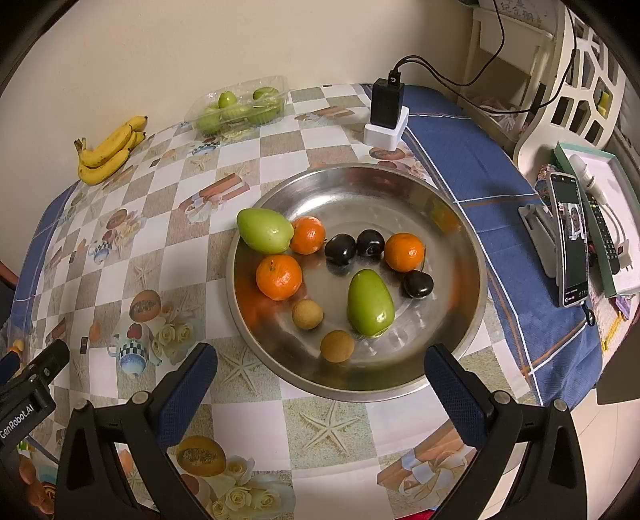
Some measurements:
Of the surface at column 163, row 323 and the steel bowl near column 460, row 340, the one nearer the lens is the steel bowl near column 460, row 340.
From the look of it, the surface at column 279, row 252 is 207 millimetres from the camera.
As the crow flies, the white block near column 382, row 137 to the steel bowl near column 460, row 340 is 278 millimetres.
The white block near column 382, row 137 is at a depth of 296 millimetres.
Looking through the camera, the surface at column 209, row 119 is about 332 millimetres away.
The vector from the surface at column 301, row 449 to the surface at column 181, row 341 has a length of 152 millimetres.
